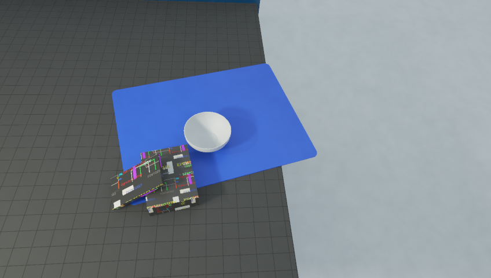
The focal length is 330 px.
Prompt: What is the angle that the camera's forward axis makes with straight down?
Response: 36°

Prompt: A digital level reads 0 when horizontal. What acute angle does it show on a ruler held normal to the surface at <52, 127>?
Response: 90°

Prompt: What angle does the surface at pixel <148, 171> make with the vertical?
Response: 61°

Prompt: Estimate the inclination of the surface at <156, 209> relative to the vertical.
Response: 1°

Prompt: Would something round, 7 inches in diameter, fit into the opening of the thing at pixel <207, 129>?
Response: no

